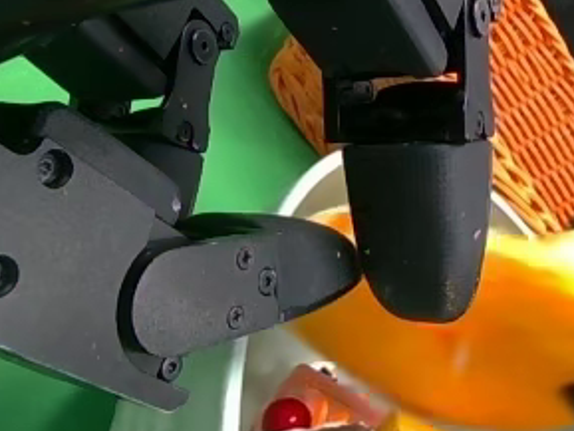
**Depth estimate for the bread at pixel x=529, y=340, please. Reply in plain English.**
240 mm, roughly.

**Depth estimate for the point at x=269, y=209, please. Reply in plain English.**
352 mm, roughly.

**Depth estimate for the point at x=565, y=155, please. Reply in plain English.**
468 mm, roughly.

